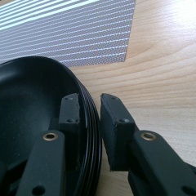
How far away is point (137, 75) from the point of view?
0.19 metres

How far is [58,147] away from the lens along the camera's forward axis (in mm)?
63

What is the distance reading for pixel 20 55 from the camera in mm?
296

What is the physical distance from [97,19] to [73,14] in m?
0.06

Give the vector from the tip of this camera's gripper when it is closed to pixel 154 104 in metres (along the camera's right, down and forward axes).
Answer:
(0.055, 0.000, 0.050)

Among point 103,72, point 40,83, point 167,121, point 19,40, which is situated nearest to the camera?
point 167,121

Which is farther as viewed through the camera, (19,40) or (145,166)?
(19,40)

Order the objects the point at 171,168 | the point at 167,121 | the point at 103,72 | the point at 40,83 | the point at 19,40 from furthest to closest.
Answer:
the point at 19,40, the point at 103,72, the point at 40,83, the point at 167,121, the point at 171,168

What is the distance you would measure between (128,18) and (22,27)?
237mm

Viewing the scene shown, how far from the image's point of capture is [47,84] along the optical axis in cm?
17.8

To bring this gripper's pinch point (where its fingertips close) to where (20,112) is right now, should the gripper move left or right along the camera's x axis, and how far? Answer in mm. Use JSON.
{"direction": "left", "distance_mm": 78}

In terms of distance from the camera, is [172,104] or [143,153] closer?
[143,153]

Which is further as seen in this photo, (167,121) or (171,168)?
(167,121)

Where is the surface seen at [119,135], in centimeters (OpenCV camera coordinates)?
(0.9, 1.5, 7.5)

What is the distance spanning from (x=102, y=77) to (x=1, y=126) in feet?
0.41

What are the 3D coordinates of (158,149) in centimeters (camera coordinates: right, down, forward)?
(2.1, 1.8, 6.5)

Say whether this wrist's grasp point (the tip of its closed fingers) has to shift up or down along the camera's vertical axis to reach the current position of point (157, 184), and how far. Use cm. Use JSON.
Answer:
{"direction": "down", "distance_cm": 1.8}

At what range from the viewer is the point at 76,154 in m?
0.07

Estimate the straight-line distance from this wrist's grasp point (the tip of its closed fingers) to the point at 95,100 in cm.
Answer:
7.5

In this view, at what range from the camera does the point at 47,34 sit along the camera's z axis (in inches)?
11.91

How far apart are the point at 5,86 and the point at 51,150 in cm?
17.3

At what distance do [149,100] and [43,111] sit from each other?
10.1cm

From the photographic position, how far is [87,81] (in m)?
0.21

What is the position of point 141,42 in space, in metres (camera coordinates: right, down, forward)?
(0.050, -0.065, 0.213)

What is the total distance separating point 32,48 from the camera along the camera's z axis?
11.62 inches

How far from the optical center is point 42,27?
0.33m
